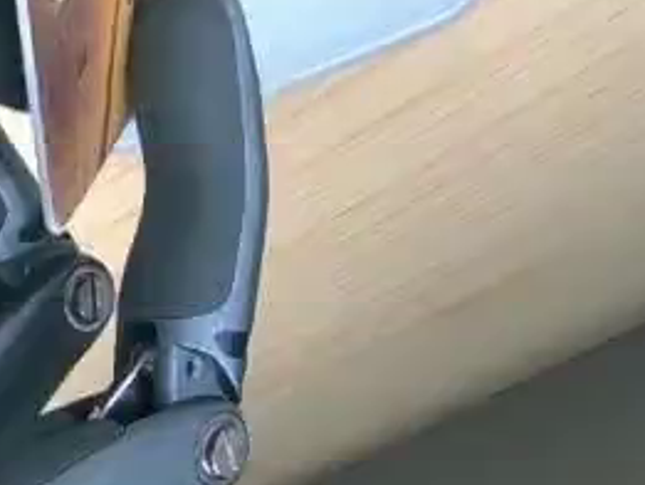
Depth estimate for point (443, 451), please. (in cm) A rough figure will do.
33 centimetres
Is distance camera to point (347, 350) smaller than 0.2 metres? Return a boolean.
false
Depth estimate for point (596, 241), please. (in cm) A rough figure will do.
32 centimetres
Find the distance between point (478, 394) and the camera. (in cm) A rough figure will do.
35 centimetres
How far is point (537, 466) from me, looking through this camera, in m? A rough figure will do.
0.31 metres
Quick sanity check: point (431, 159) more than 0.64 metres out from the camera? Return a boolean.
false
